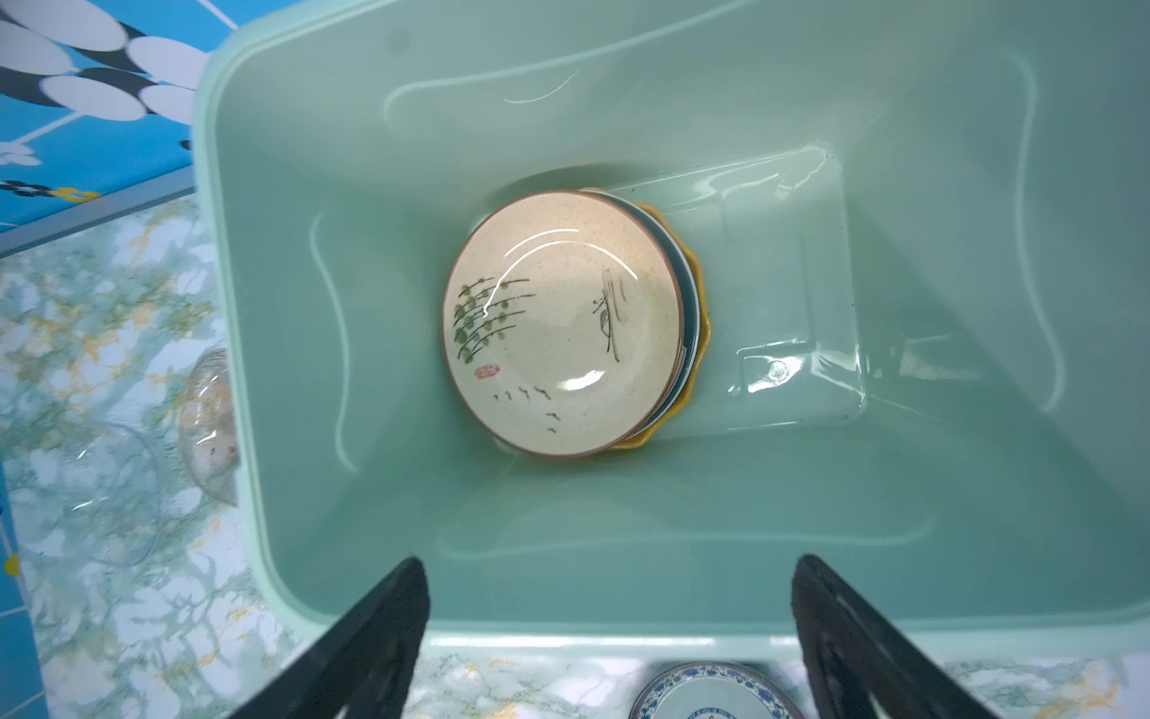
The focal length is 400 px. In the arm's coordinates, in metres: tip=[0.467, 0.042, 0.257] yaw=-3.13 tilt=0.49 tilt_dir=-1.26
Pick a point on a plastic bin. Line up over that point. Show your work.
Plastic bin: pixel (274, 405)
Where the gripper would land: (642, 431)
Error right in the picture ≈ -0.160 m
Error up in the picture ≈ 0.028 m
Picture right, in the arm's axes = (cos(yaw), sin(yaw)) = (cos(-3.13), sin(-3.13)) = (-1.000, -0.012)
Picture up, in the arm's axes = (-sin(yaw), cos(yaw)) = (0.012, -1.000)
Move = error right · picture right + error up · picture up = -0.160 · (-1.000, -0.012) + 0.028 · (0.012, -1.000) = (0.160, -0.026) m
Goal = tip + move = (0.467, 0.042) + (0.160, -0.026) = (0.627, 0.016) m
Length of the move = √(0.160² + (-0.026)²) = 0.162 m
Lined up before the move (within 0.02 m)? 0.162 ≥ 0.02, so no
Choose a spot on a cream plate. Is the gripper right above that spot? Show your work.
Cream plate: pixel (561, 325)
Where the gripper would land: (642, 431)
Error right in the picture ≈ -0.059 m
Error up in the picture ≈ 0.071 m
Picture right, in the arm's axes = (cos(yaw), sin(yaw)) = (cos(-3.13), sin(-3.13)) = (-1.000, -0.012)
Picture up, in the arm's axes = (-sin(yaw), cos(yaw)) = (0.012, -1.000)
Move = error right · picture right + error up · picture up = -0.059 · (-1.000, -0.012) + 0.071 · (0.012, -1.000) = (0.060, -0.070) m
Goal = tip + move = (0.467, 0.042) + (0.060, -0.070) = (0.527, -0.028) m
Length of the move = √(0.060² + (-0.070)²) = 0.092 m
Lined up (within 0.02 m)? 0.092 ≥ 0.02, so no
